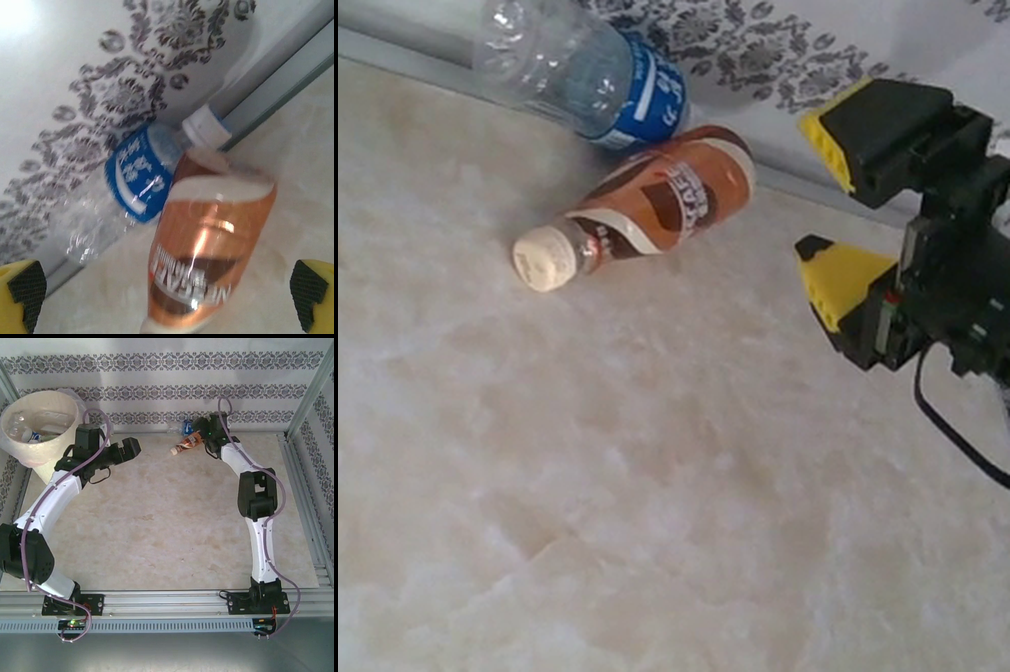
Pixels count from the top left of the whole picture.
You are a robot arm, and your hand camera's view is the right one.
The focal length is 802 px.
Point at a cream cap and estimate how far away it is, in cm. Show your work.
Pixel: (546, 259)
Endpoints: (532, 230), (559, 285)
Apparent size = √((559 - 532)² + (285 - 230)²) = 61 px
True size ≈ 3.2 cm
Distance = focal length · true size / apparent size = 802 · 3.2 / 61 = 42.1 cm
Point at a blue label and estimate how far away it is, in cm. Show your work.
Pixel: (649, 96)
Endpoints: (632, 144), (659, 56)
Apparent size = √((659 - 632)² + (144 - 56)²) = 92 px
True size ≈ 5.4 cm
Distance = focal length · true size / apparent size = 802 · 5.4 / 92 = 47.1 cm
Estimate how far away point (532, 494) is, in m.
0.393
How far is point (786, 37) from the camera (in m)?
0.512
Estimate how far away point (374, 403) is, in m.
0.360
